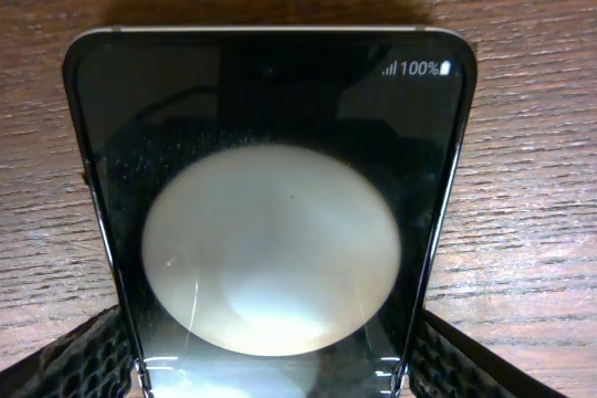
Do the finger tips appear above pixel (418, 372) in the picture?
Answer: yes
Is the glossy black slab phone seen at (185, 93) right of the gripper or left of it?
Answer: left
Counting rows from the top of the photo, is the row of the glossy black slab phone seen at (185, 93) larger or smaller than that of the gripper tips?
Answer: smaller
